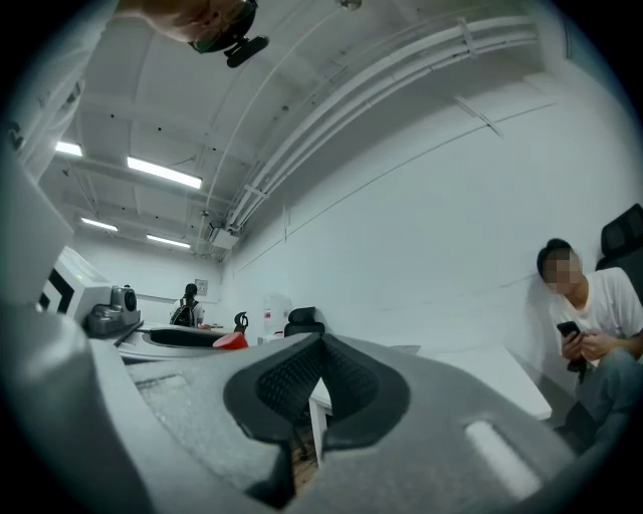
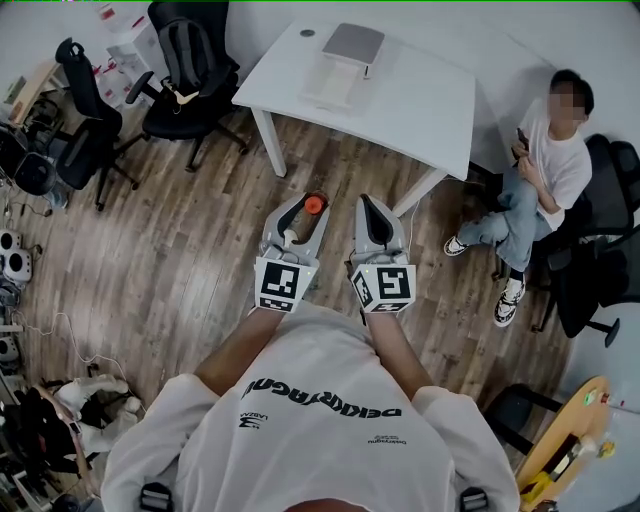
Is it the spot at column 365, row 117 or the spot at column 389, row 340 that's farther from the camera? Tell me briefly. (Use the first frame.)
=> The spot at column 365, row 117 is the farther one.
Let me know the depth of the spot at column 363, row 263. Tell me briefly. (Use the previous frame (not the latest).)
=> 3.9 ft.
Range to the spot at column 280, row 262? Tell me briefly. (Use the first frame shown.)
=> Looks like 6.8 ft.
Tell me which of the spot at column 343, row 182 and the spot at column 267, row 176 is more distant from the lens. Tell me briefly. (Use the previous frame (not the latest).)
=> Farther: the spot at column 267, row 176
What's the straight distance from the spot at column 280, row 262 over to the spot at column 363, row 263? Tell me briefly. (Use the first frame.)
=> About 4.1 ft.
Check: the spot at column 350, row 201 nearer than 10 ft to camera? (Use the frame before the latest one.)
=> yes
